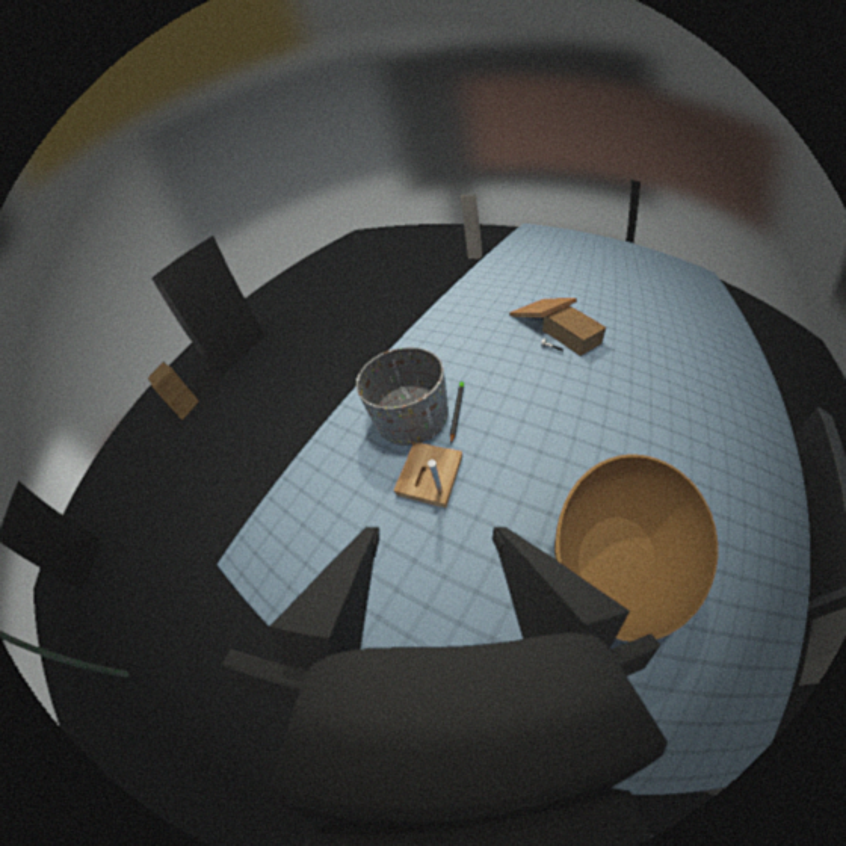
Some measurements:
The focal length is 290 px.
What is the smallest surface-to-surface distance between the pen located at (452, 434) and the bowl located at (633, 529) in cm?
16
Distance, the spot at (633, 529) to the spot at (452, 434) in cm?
24
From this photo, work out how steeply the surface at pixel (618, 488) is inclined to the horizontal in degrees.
56
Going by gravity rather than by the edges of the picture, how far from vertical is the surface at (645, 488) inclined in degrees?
31
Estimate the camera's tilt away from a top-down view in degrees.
40
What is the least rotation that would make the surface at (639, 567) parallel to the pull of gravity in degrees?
90
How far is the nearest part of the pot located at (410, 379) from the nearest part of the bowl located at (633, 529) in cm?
17
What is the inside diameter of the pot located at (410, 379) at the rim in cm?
10
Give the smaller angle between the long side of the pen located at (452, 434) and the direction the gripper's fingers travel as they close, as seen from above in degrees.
78
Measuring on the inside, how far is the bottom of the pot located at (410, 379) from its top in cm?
6
